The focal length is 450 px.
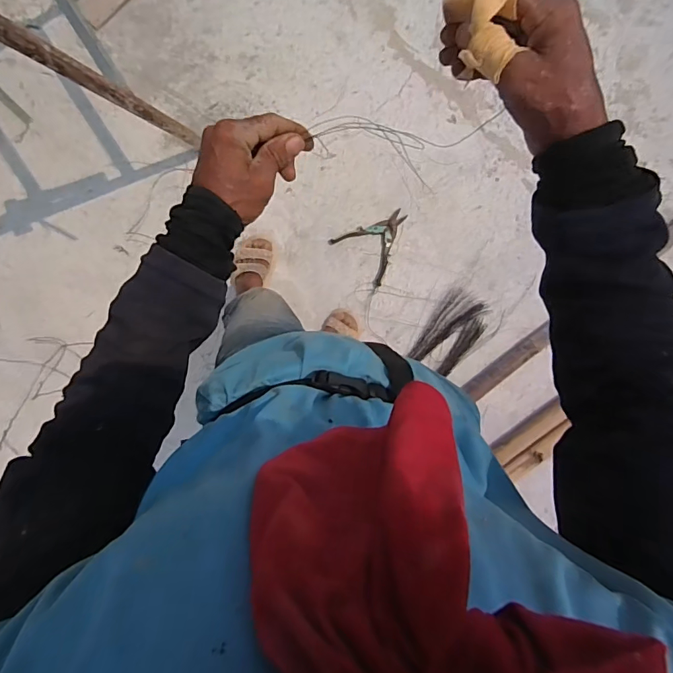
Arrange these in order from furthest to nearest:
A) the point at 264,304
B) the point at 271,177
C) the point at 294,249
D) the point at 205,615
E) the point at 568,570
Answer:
the point at 294,249, the point at 264,304, the point at 271,177, the point at 568,570, the point at 205,615

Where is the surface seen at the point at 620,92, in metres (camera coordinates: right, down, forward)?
(0.839, -0.722, 1.302)

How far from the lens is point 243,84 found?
133.1 cm

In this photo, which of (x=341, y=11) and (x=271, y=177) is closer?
(x=271, y=177)

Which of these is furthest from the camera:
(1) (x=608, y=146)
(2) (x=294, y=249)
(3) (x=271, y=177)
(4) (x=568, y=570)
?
(2) (x=294, y=249)

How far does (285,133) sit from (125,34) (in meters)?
1.248

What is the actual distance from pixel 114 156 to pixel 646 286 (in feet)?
4.518

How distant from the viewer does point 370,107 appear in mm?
1358

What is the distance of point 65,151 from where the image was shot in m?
1.255

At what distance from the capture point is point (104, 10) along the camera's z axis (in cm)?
128.1

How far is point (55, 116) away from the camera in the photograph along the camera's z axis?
1229 millimetres

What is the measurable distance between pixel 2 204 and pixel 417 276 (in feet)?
4.069

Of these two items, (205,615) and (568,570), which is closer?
(205,615)

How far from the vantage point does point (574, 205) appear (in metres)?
0.330

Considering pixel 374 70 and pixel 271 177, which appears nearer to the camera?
pixel 271 177

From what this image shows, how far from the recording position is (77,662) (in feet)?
0.593

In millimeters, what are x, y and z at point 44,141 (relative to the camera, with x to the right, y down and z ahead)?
(-822, -550, 1255)

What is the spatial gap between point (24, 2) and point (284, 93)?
0.780m

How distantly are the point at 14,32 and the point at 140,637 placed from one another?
34.68 inches

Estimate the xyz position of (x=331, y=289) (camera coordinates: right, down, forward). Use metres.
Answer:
(-0.013, -0.143, 1.347)

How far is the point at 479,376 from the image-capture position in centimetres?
137.2

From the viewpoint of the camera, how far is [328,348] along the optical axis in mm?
494

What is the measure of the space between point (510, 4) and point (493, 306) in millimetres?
1149
